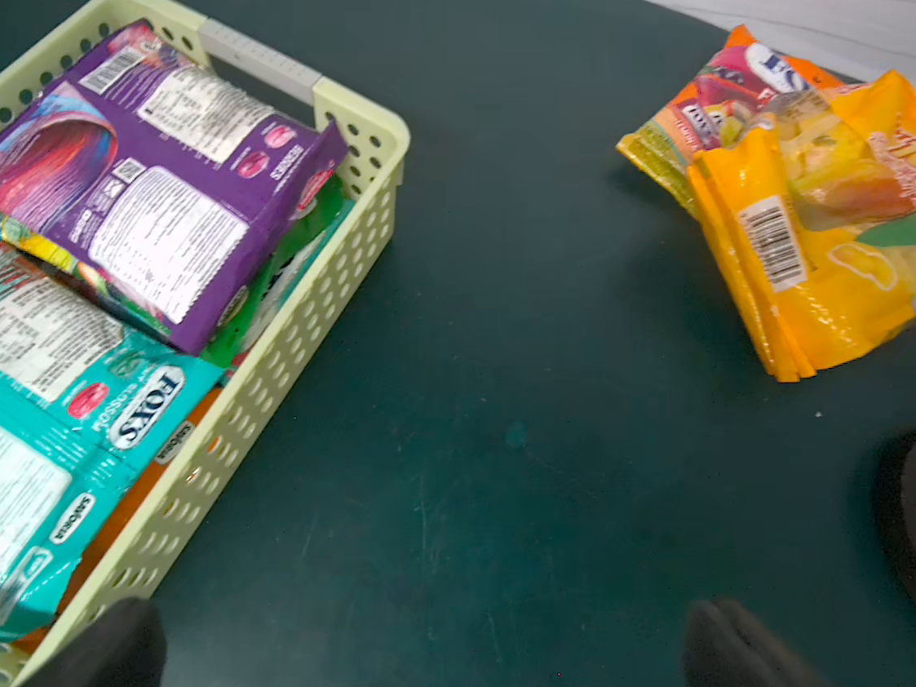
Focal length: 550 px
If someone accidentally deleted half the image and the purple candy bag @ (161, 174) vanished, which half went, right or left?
left

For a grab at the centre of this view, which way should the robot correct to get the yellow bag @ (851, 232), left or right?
right

